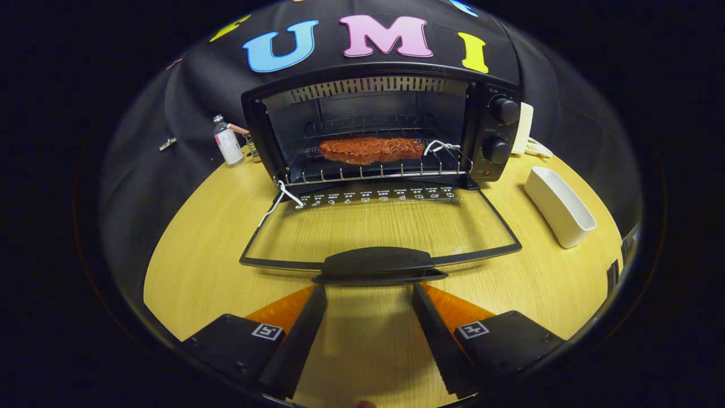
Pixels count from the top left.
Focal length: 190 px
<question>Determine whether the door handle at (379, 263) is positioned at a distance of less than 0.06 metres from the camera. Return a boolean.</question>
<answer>false</answer>
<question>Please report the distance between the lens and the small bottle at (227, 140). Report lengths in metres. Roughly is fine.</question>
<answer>approximately 0.39 metres</answer>
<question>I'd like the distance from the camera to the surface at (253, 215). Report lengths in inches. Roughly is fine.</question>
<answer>approximately 10 inches</answer>
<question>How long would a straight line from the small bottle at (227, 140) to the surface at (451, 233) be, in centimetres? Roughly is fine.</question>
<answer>approximately 60 centimetres</answer>
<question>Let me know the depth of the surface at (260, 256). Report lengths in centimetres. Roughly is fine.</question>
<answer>approximately 19 centimetres</answer>
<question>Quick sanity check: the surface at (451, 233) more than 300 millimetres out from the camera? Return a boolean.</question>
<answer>false</answer>
